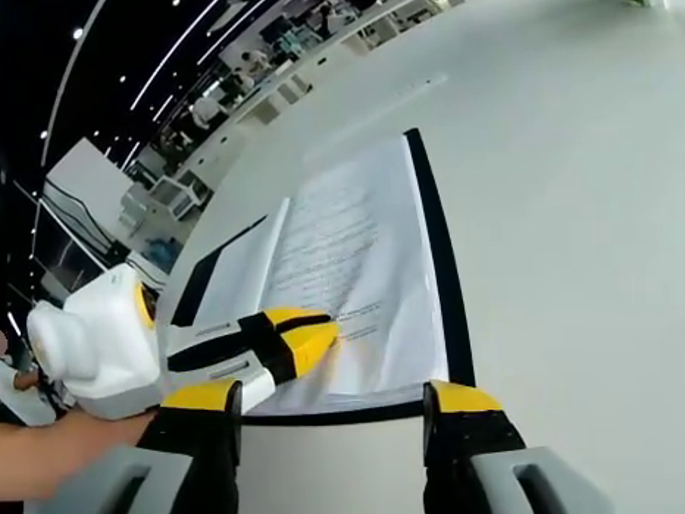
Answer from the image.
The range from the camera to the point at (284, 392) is 8.6 inches.
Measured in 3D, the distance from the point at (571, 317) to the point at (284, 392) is 7.9 inches.
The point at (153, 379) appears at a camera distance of 5.0 inches.
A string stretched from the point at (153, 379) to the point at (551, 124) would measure 13.7 inches.
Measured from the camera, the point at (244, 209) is 23.5 inches away.
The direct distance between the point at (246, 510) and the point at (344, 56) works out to 97.6 inches.
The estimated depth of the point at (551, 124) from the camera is 8.4 inches.
